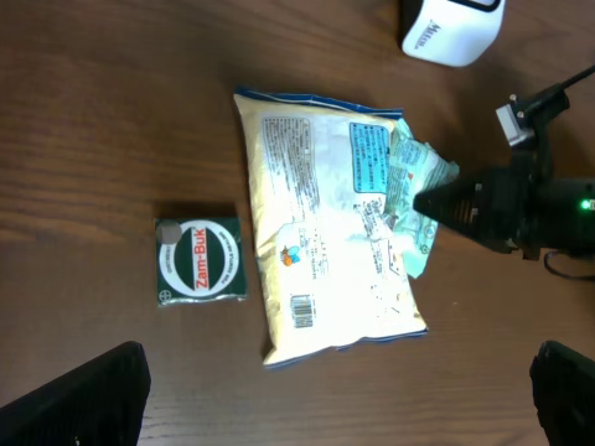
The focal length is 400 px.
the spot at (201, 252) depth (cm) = 30.2
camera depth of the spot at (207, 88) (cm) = 35.0
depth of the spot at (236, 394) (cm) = 31.5
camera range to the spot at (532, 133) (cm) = 30.1
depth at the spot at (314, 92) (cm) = 37.6
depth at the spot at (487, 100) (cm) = 42.9
